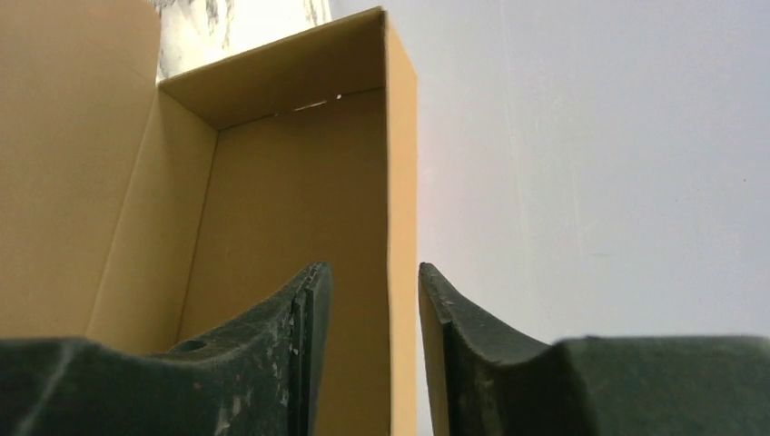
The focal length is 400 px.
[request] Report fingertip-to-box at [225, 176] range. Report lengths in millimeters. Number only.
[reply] 219
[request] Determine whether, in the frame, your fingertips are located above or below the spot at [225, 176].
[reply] below
